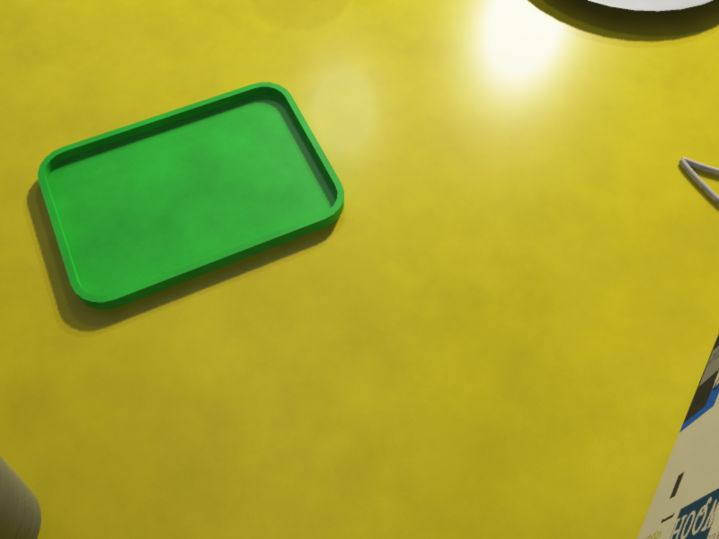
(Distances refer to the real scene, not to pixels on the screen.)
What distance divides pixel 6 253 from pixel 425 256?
0.970 ft

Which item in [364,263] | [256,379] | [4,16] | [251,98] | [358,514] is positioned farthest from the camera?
[4,16]

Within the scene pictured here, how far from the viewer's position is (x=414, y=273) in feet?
1.656

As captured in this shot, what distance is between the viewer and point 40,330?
0.481m

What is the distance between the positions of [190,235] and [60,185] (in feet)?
0.362

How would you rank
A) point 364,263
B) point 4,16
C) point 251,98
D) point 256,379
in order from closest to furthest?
point 256,379
point 364,263
point 251,98
point 4,16

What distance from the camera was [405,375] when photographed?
46.7 centimetres

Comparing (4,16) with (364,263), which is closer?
(364,263)

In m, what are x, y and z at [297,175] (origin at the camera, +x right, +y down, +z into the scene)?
(-0.046, -0.070, 0.543)

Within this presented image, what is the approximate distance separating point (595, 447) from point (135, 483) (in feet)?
0.916

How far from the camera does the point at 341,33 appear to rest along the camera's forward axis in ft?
2.047

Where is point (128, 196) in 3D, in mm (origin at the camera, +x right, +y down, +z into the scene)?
(-170, -54, 533)

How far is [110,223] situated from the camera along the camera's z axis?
20.50 inches

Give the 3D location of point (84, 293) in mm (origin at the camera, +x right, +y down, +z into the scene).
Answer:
(-184, 16, 483)

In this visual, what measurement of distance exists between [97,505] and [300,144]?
11.47 inches

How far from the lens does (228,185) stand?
538 mm

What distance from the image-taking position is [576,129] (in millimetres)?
571

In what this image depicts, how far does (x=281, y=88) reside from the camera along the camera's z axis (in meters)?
0.577

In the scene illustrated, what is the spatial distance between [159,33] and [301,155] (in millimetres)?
186

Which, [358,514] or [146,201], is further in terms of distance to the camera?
[146,201]

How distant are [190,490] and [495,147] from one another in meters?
0.333

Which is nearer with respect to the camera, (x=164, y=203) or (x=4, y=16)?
(x=164, y=203)

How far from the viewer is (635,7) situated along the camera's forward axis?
619 millimetres
